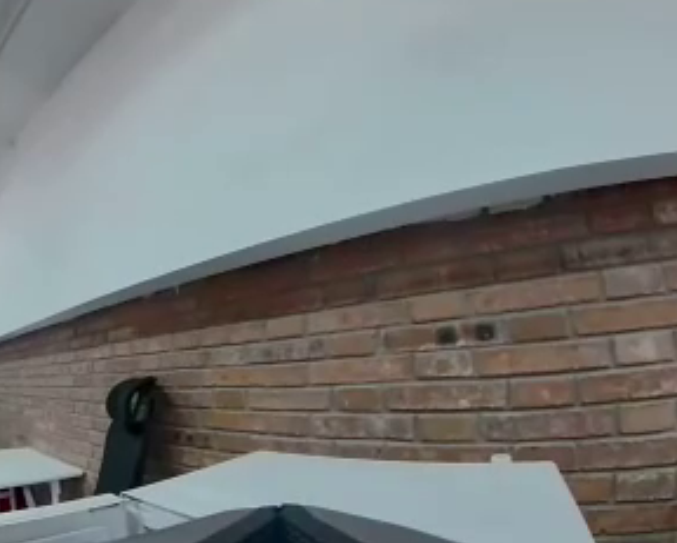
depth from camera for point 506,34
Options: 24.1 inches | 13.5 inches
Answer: 24.1 inches
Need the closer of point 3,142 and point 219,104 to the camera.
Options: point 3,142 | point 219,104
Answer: point 219,104
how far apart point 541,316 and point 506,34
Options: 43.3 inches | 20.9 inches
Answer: 20.9 inches
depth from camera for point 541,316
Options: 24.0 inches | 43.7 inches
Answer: 24.0 inches
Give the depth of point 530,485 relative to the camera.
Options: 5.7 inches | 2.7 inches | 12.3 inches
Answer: 12.3 inches
